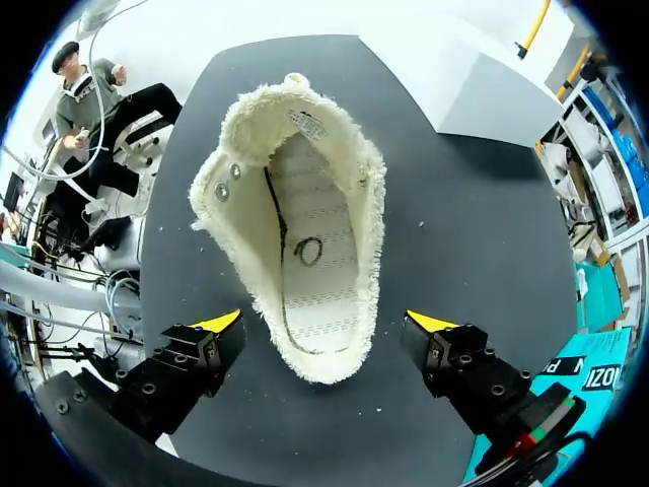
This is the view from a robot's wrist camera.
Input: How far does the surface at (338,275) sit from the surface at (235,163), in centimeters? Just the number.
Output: 11.1
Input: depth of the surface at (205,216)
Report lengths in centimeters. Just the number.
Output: 9.5
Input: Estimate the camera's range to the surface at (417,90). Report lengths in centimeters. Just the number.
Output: 24.0
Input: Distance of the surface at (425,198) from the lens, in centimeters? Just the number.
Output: 20.4
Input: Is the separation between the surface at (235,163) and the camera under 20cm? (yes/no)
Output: yes
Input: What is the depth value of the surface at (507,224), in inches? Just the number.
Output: 7.9
